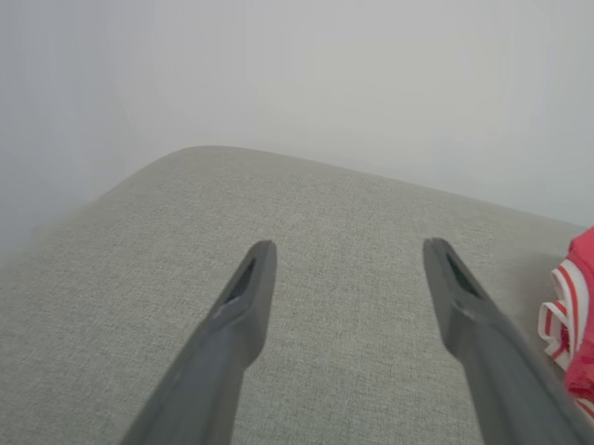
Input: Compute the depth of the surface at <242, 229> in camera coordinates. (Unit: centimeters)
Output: 35.1
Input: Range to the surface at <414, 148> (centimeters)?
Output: 60.5
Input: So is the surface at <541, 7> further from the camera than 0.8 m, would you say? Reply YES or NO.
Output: NO
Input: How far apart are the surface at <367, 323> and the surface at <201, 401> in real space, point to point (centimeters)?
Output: 21.3
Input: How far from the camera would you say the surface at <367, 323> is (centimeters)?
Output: 26.6
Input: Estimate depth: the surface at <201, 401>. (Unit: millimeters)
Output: 69
